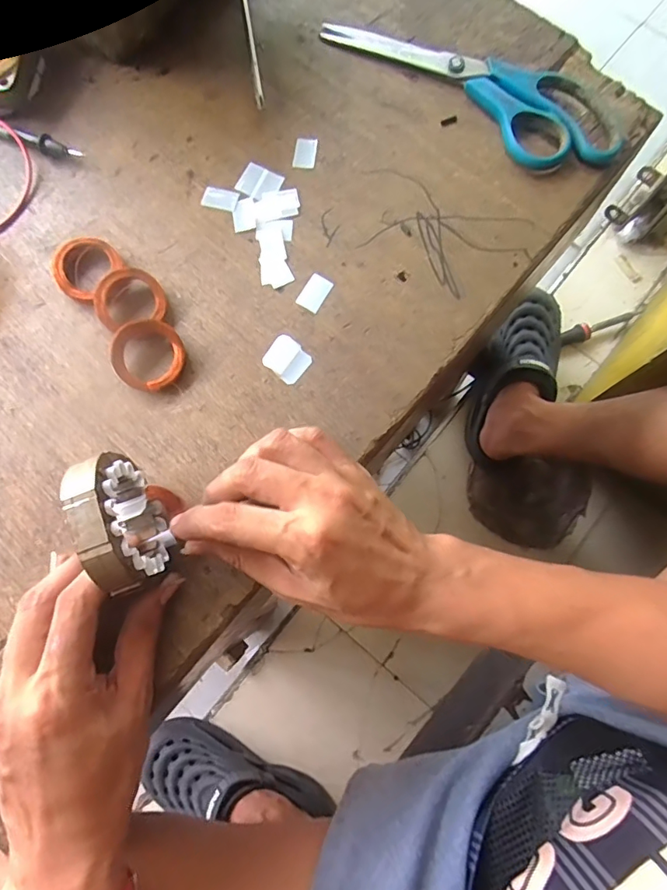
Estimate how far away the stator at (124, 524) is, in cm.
25.7
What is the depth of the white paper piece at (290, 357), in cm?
31.9
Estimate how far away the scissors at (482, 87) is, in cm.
35.3
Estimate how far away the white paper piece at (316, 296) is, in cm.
32.9
